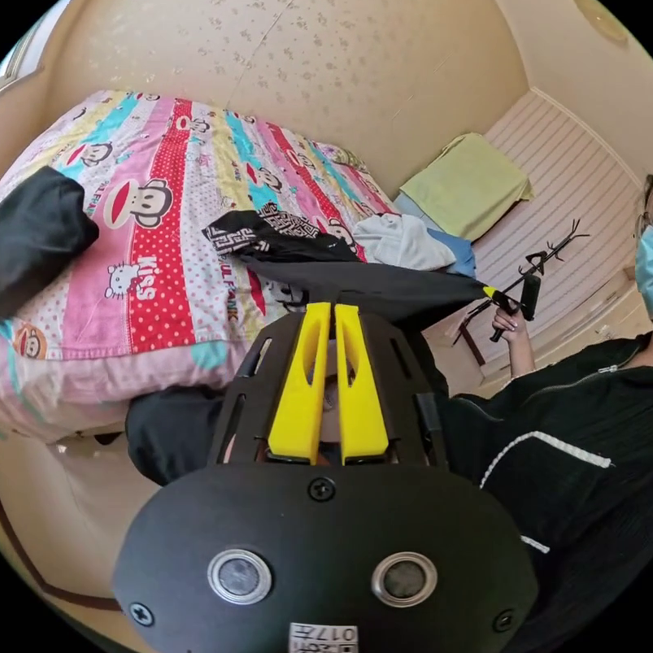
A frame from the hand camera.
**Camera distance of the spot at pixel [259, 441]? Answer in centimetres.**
6.4 cm

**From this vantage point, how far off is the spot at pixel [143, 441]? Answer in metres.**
0.247 m

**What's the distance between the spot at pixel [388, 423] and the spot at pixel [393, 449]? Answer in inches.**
0.3 in

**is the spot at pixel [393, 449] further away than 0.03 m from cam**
yes

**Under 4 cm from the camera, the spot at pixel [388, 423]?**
no

